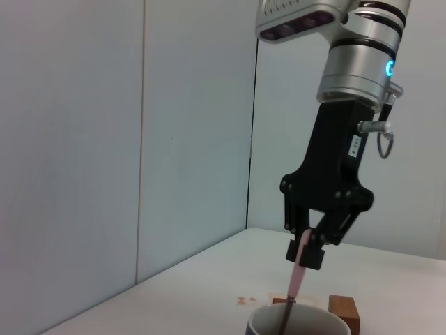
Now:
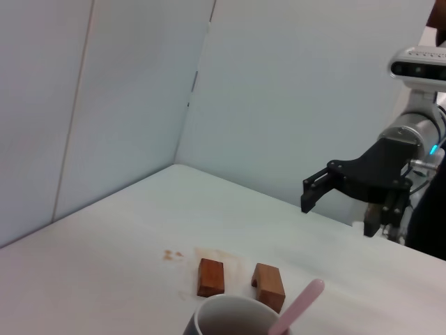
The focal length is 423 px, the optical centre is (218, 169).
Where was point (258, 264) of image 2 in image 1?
[330, 296]
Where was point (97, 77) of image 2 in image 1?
[156, 151]
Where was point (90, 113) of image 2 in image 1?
[155, 183]
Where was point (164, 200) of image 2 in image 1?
[238, 258]
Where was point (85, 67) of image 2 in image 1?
[144, 144]
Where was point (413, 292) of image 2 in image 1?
out of view
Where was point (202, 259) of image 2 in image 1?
[274, 299]
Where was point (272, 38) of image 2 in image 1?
[313, 94]
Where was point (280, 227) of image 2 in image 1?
[359, 268]
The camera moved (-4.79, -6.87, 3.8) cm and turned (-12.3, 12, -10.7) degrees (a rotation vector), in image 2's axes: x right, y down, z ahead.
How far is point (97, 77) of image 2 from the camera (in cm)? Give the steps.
Match in image 1: (156, 151)
Lens distortion: small
Corrected for the turn = (156, 151) rotated by (12.3, -12, 10.7) degrees = (71, 33)
Parallax in y = 33 - 77 = -44 px
Pixels from centre = 33 - 169 = -136 px
Depth = (focal length · move down - pixels from centre · move ahead) / parallax = (423 · (-6.87) - (-136) · 3.8) / (-44) = (-2906.01 - (-516.8)) / (-44) = -2389.21 / (-44) = 54.3 cm
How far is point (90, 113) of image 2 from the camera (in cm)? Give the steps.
Match in image 1: (155, 183)
Lens distortion: small
Corrected for the turn = (155, 183) rotated by (12.3, -12, 10.7) degrees = (65, 68)
Parallax in y = 68 - 113 = -45 px
Pixels from centre = 68 - 169 = -101 px
Depth = (focal length · move down - pixels from centre · move ahead) / parallax = (423 · (-6.87) - (-101) · 3.8) / (-45) = (-2906.01 - (-383.8)) / (-45) = -2522.21 / (-45) = 56.0 cm
